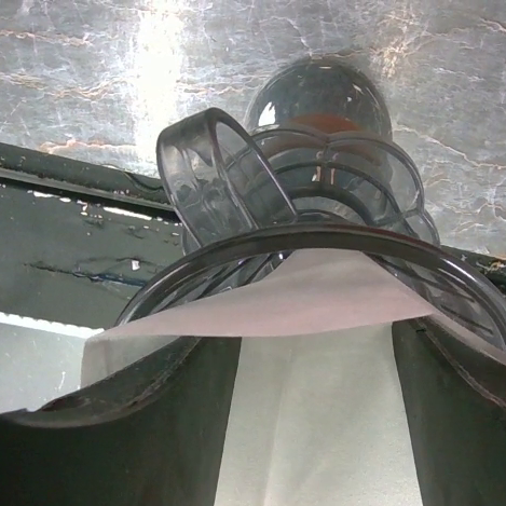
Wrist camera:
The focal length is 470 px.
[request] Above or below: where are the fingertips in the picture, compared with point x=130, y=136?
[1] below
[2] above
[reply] [1] below
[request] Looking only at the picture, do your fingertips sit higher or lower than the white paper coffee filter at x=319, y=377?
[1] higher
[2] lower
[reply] [1] higher
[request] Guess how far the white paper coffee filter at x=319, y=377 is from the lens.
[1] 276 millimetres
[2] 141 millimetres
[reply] [2] 141 millimetres
